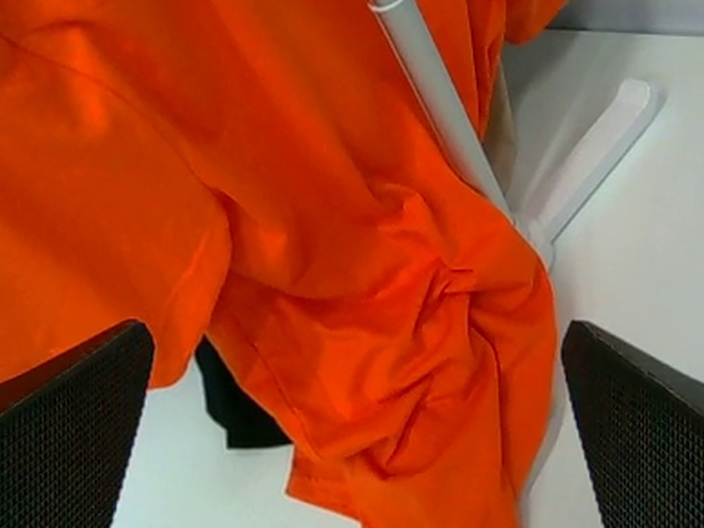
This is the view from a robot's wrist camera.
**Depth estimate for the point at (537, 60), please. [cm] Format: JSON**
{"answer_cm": 67.4}

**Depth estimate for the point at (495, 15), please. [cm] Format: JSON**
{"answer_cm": 48.8}

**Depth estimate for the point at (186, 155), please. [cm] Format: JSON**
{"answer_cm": 35.7}

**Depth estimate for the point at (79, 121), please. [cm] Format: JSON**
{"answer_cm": 31.6}

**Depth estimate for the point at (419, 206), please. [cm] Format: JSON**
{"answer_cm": 47.5}

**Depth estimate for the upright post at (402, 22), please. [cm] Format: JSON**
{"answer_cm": 38.4}

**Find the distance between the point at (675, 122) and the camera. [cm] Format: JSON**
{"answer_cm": 56.6}

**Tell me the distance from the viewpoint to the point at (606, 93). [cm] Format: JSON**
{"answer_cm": 61.5}

